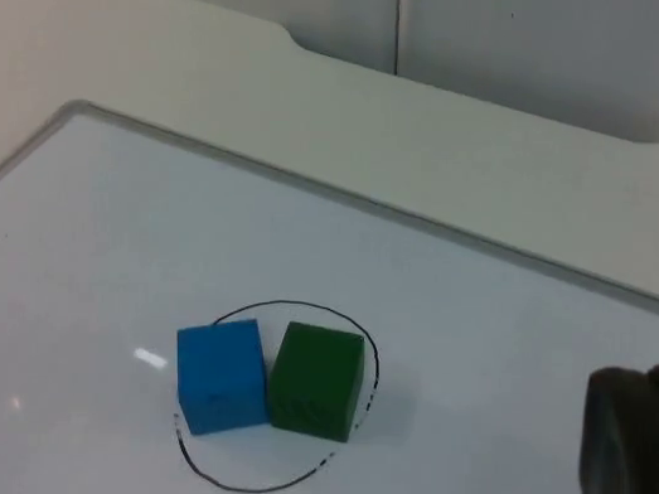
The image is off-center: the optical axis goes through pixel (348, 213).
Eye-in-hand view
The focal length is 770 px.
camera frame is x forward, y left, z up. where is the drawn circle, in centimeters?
[46.4, 8.6, -15.8]

